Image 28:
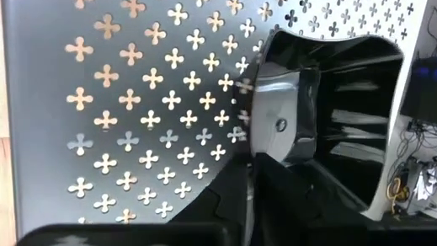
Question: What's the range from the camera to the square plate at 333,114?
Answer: Estimated at 148 millimeters.

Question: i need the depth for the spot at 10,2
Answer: 75 millimeters.

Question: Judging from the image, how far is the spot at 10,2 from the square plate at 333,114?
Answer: Roughly 142 millimeters.

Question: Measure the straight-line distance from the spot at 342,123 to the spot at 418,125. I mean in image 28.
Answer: Approximately 2728 millimeters.

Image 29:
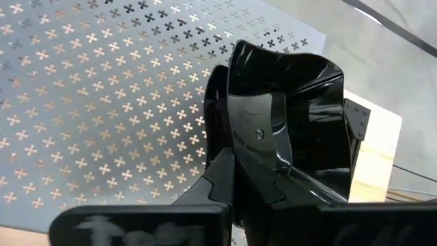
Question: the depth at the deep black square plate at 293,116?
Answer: 173 millimeters from the camera.

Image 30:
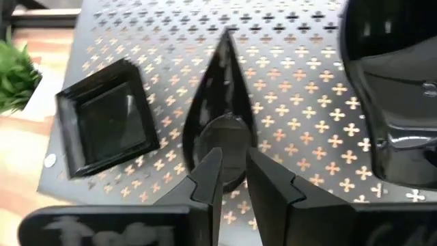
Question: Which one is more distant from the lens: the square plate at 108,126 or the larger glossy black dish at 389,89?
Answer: That's the square plate.

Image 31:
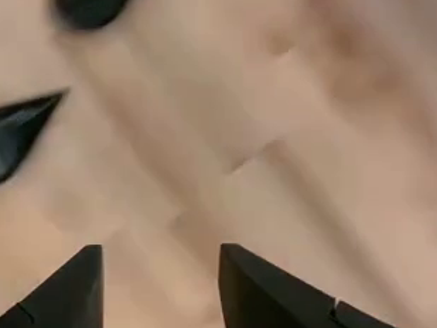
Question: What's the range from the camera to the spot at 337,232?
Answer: It's about 355 millimeters away.

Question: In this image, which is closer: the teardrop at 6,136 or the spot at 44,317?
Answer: The spot at 44,317, it seems.

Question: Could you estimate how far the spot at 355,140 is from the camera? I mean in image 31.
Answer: It's roughly 357 millimeters from the lens.

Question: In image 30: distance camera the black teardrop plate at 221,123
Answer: That's 140 millimeters.

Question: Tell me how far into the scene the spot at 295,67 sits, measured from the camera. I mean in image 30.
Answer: About 144 millimeters from the camera.

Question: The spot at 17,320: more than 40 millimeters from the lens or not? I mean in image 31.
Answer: yes

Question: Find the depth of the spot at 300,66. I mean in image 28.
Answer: I'd estimate 140 millimeters.

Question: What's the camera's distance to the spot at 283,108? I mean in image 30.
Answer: It's about 143 millimeters away.

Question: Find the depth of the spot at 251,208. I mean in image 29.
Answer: The spot at 251,208 sits about 78 millimeters away.

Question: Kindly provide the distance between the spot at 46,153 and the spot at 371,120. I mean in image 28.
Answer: Around 140 millimeters, point to point.

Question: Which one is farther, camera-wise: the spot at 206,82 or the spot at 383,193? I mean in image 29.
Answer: The more distant is the spot at 383,193.

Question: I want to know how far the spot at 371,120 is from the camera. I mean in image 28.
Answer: Close to 134 millimeters.

